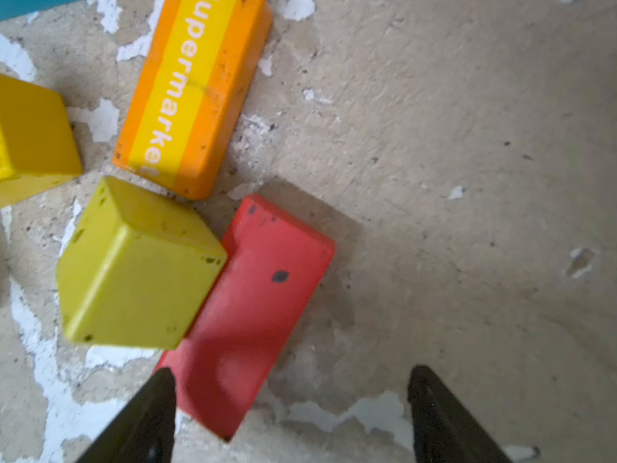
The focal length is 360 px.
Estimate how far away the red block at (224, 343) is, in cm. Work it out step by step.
Actual size ≈ 6.1 cm
Opposite edges: (186, 414), (294, 217)
Size in pixels = √((294 - 186)² + (414 - 217)²) = 225 px
Distance = focal length × actual size / size in pixels = 360 × 6.1 / 225 = 9.8 cm
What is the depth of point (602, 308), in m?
0.101
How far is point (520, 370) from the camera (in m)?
0.104
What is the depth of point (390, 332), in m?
0.110
